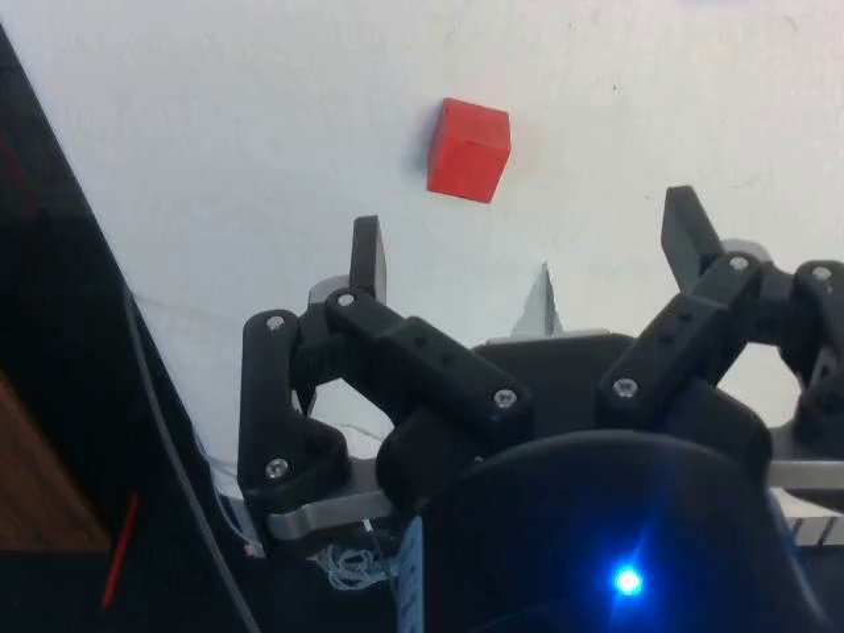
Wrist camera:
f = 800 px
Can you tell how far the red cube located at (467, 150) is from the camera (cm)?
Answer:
55.7cm
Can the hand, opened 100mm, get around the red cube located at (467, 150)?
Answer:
Yep
